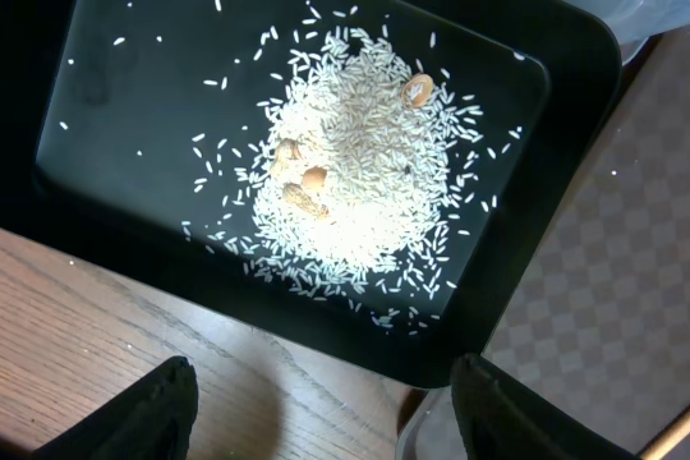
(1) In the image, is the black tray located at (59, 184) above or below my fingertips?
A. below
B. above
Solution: B.
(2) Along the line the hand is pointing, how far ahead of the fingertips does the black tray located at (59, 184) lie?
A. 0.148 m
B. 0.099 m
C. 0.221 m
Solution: A.
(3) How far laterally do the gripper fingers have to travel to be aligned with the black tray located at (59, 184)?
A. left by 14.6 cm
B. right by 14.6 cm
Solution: A.
